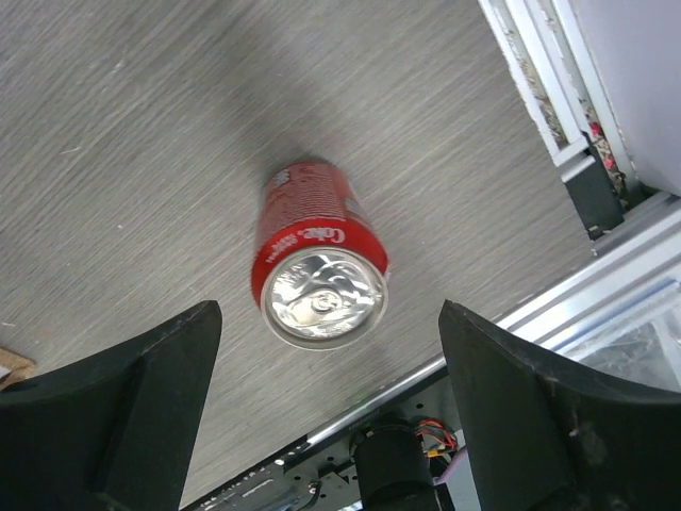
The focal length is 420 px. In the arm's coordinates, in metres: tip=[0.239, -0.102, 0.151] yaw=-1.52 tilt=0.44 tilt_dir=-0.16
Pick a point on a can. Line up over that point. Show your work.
Can: at (317, 250)
Where the gripper would land: (322, 273)
Error right in the image ≈ -0.002 m
Error up in the image ≈ 0.010 m
Image right, in the arm's axes = (cos(yaw), sin(yaw)) = (cos(-1.52), sin(-1.52)) = (0.051, -0.999)
Image up, in the arm's axes = (-sin(yaw), cos(yaw)) = (0.999, 0.051)
Move = error right * image right + error up * image up = -0.002 * (0.051, -0.999) + 0.010 * (0.999, 0.051) = (0.010, 0.003) m
New position = tip + move = (0.239, -0.102) + (0.010, 0.003) = (0.249, -0.099) m
Distance to move = sqrt(0.010^2 + 0.003^2) = 0.010 m
Lined up before the move (within 0.02 m)? 0.010 < 0.02, so yes
